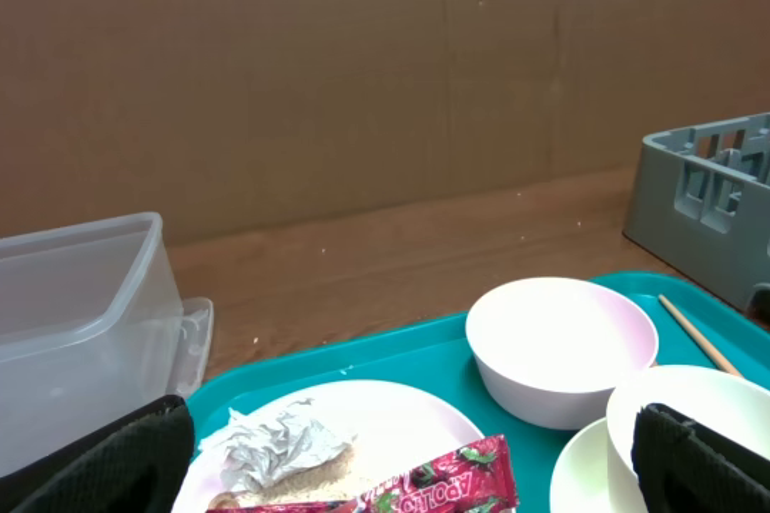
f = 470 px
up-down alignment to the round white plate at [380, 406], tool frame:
Down by 15.1 cm.
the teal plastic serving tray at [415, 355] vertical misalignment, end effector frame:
Down by 15.7 cm.
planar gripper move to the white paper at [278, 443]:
Left by 7.3 cm and down by 12.7 cm.
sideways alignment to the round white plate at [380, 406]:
Left by 2.3 cm.
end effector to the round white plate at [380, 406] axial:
16.0 cm.
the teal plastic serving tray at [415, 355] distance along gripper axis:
22.3 cm.
